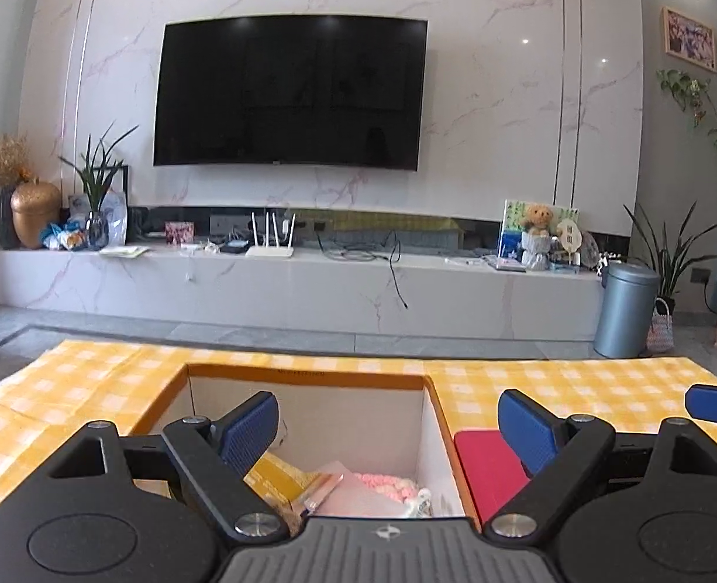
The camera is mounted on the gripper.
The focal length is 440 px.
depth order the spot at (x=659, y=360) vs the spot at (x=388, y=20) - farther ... the spot at (x=388, y=20)
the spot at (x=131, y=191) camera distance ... 181 centimetres
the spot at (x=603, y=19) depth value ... 157 centimetres
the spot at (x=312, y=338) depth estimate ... 167 centimetres
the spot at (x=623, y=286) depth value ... 151 centimetres
